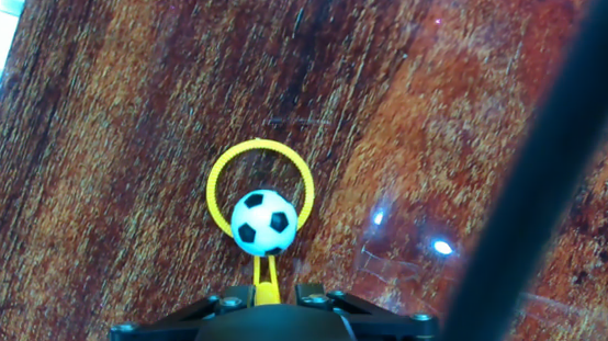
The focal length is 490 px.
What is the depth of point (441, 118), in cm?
27.9
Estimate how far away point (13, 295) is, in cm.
28.3
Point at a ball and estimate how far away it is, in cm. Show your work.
Location: (265, 215)
Opposite edges: (264, 190), (264, 256)
Size in the image = 256 - 190 = 66 px
Real size ≈ 3.3 cm
Distance from the camera = focal length · real size / size in the image = 490 · 3.3 / 66 = 24.5 cm
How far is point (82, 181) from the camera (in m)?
0.28
